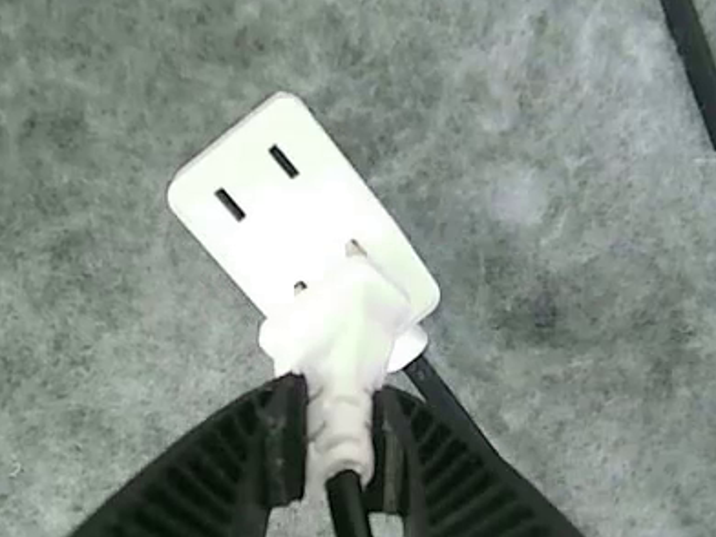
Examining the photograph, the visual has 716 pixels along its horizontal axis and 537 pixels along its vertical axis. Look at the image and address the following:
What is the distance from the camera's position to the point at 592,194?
16.1 cm

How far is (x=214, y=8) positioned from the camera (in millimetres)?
151

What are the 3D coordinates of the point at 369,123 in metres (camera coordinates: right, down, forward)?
(0.002, -0.028, 0.157)

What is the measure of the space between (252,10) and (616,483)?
0.12 meters

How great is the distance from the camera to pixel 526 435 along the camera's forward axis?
17.7cm

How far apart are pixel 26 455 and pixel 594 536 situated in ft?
0.41

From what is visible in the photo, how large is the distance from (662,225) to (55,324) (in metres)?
0.12

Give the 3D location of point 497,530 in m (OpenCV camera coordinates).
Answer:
(0.017, 0.031, 0.098)

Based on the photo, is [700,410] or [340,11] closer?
[340,11]

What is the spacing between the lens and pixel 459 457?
113 mm

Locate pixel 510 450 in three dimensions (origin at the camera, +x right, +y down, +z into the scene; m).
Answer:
(0.033, 0.040, 0.178)

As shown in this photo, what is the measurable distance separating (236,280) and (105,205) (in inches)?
1.14

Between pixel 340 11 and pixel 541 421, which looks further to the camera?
pixel 541 421

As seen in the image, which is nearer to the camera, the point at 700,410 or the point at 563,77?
the point at 563,77

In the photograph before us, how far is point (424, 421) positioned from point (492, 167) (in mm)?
57

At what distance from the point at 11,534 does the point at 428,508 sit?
12.1 cm

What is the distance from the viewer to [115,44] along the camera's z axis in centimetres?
15.3

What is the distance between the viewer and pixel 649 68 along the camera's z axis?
0.503 ft

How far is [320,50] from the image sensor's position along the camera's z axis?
0.15 m

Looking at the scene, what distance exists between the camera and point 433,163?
159 mm

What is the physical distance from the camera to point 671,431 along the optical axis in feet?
0.58
